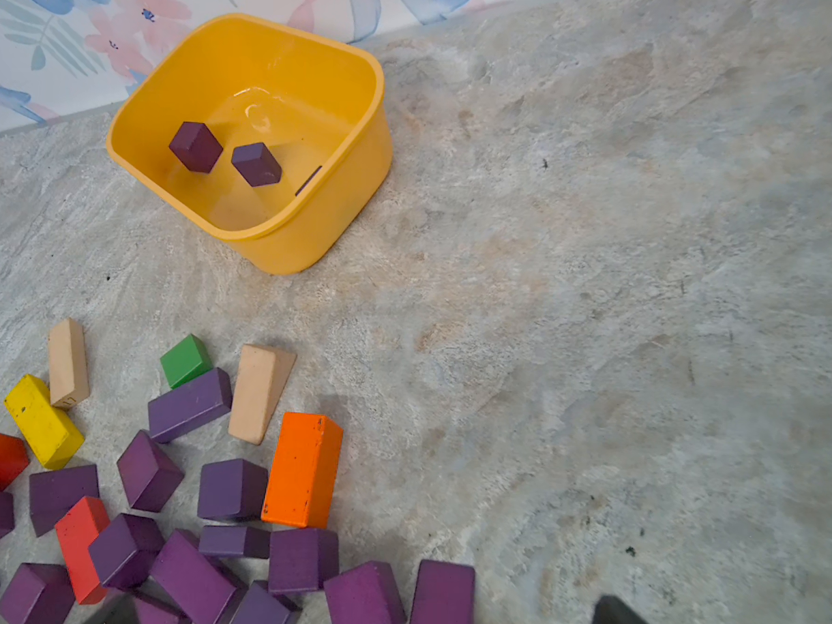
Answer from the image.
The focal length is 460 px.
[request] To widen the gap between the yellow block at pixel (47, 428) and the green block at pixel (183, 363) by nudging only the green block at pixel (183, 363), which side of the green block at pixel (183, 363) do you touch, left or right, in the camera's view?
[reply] Left.
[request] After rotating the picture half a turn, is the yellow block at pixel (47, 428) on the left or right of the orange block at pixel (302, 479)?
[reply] Right.
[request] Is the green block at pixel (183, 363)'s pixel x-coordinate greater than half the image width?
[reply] No.
